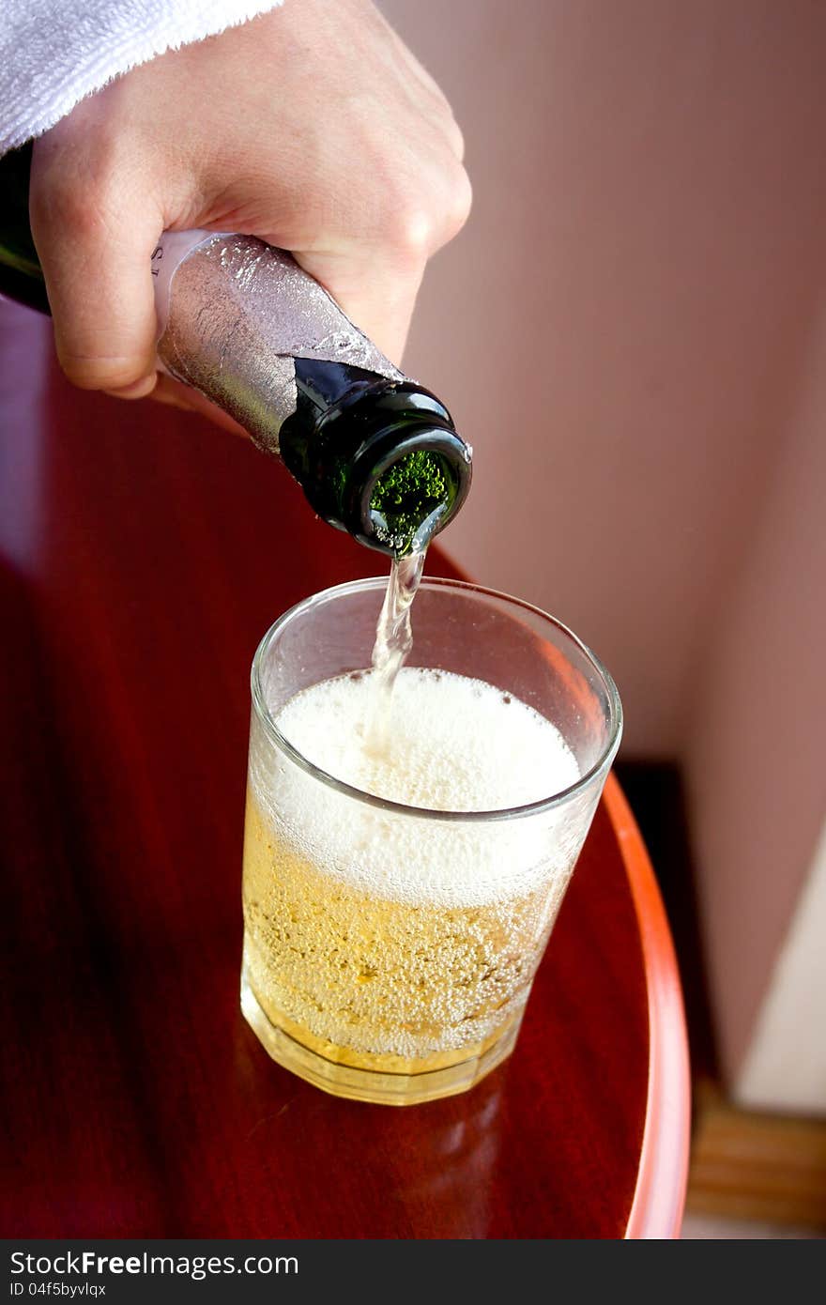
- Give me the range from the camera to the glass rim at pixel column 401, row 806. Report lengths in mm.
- 369mm.
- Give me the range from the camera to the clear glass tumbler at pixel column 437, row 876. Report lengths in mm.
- 382mm.
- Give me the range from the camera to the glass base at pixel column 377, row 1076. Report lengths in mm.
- 420mm.
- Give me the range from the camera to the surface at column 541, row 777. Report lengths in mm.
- 412mm.
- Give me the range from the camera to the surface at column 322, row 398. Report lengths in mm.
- 396mm.
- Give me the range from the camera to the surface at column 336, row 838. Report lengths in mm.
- 384mm.
